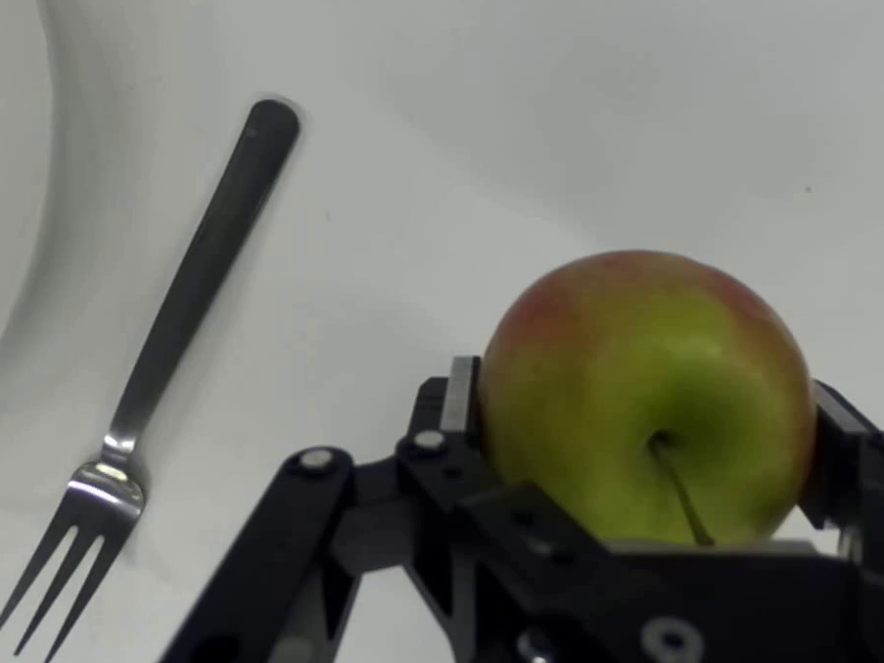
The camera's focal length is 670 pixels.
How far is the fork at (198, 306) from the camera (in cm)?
22.9
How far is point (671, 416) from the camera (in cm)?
12.8
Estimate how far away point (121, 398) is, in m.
0.215
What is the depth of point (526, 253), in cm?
21.7
